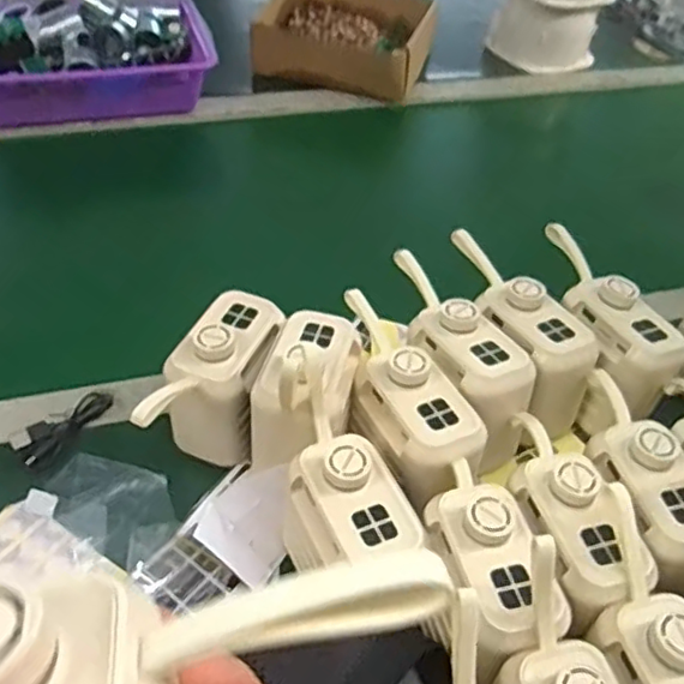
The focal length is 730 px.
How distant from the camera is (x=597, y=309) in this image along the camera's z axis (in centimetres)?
52.1

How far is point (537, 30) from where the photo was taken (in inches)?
39.18

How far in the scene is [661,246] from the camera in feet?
3.898

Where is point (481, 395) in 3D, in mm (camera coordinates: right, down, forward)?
(87, 33, 452)

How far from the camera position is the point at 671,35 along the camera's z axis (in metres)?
1.130

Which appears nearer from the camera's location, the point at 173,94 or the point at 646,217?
the point at 173,94

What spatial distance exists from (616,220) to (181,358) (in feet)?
3.157

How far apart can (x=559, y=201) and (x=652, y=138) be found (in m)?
0.167

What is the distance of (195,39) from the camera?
2.813 ft

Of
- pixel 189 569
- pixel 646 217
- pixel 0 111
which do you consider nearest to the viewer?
pixel 189 569

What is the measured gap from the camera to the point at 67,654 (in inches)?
4.97

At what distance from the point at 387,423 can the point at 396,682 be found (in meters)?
0.146

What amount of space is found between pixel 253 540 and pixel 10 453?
0.600 feet

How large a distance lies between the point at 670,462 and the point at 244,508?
251 millimetres

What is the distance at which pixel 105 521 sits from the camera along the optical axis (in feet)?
1.500

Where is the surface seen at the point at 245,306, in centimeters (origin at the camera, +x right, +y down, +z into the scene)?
(-6.5, -2.4, 48.9)

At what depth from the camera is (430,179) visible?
1205 mm

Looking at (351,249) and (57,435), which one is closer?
(57,435)

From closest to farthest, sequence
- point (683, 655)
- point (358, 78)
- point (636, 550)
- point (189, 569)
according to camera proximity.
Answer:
1. point (683, 655)
2. point (636, 550)
3. point (189, 569)
4. point (358, 78)

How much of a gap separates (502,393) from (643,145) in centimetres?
88.5

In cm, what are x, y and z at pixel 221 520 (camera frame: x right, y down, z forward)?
(-7.2, 10.7, 43.3)

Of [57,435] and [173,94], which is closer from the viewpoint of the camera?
[57,435]

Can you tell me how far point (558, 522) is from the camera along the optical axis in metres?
0.391
